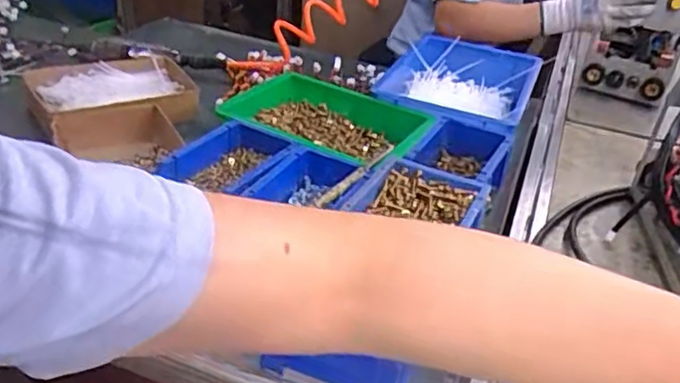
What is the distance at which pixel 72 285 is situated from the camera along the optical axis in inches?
9.18

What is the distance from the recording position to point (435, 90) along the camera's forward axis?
104.4cm

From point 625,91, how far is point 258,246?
104.3 centimetres

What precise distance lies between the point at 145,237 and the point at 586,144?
0.915 metres

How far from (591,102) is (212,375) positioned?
0.919 meters

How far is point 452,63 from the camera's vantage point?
105.2cm

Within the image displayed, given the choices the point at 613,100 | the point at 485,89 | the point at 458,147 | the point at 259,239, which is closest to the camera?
the point at 259,239

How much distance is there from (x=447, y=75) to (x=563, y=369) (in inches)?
32.41

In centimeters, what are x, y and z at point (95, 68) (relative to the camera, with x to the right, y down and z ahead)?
(-37.2, -18.8, 94.3)

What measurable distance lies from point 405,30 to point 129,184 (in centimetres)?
128.8

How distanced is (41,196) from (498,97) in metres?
0.891

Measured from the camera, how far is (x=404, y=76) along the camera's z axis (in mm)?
1012

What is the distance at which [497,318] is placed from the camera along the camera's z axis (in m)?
0.276

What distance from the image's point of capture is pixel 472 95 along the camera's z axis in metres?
1.033

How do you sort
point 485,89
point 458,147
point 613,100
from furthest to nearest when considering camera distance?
point 613,100
point 485,89
point 458,147

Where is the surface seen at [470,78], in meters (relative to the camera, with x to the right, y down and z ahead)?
(0.221, -0.192, 1.051)

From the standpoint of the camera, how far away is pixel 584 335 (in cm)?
26.7

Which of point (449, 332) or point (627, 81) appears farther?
point (627, 81)

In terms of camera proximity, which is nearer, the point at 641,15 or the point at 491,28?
the point at 641,15

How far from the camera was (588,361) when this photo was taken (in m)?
0.269

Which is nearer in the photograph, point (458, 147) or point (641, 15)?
point (458, 147)

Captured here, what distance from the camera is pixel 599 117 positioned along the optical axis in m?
1.091

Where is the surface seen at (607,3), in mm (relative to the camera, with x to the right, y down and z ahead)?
(458, -322, 1061)
